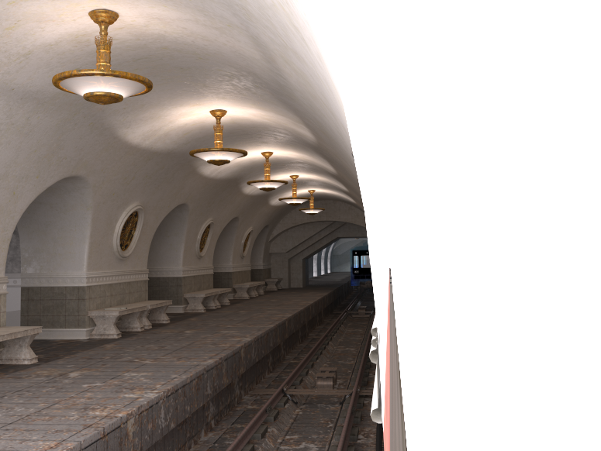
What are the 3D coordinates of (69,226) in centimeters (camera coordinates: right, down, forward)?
(-429, 2, 1275)

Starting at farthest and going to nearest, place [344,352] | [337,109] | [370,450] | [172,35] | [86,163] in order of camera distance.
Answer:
[344,352], [86,163], [370,450], [172,35], [337,109]

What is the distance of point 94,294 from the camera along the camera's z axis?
43.2 feet

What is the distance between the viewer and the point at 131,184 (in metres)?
13.6

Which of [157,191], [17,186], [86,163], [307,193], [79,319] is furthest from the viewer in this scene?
[307,193]

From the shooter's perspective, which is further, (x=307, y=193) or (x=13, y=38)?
(x=307, y=193)

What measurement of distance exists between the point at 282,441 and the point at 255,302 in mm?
12822

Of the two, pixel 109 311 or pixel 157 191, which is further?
pixel 157 191

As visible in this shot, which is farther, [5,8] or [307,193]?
[307,193]

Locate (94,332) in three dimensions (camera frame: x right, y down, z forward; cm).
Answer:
(-385, 200, 1285)

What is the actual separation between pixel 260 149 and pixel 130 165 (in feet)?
13.2

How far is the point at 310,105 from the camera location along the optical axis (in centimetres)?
805

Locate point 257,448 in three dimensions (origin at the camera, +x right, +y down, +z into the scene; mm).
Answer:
(-554, 2890, 8992)

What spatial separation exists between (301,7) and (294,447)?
7.67 meters

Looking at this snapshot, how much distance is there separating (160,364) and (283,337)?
21.8ft

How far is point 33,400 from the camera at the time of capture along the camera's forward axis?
23.5 ft

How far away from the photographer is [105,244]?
44.6 feet

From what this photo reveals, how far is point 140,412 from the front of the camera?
683 cm

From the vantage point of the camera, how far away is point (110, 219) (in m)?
13.5

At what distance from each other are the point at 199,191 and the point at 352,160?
970cm

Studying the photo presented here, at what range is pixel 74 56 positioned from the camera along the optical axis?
815cm

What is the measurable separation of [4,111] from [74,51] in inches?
50.4

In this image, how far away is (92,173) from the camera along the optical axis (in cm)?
1180
